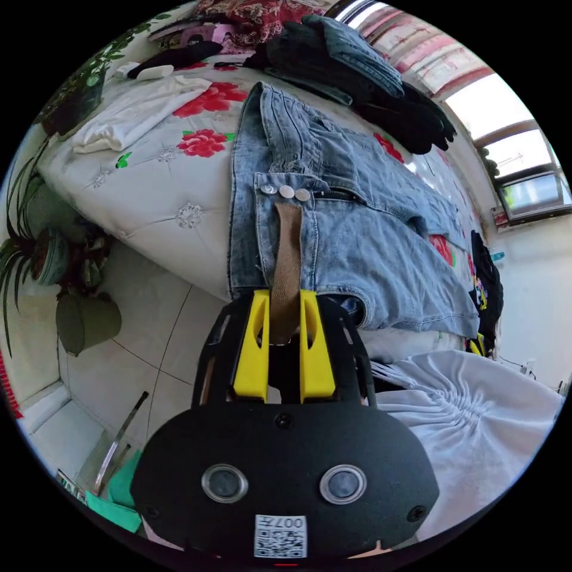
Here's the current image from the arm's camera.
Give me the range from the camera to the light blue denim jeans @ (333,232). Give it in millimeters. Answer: 256mm.
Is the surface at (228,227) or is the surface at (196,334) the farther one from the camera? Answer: The surface at (196,334).
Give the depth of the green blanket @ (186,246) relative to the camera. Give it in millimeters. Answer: The camera can't see the green blanket from here.
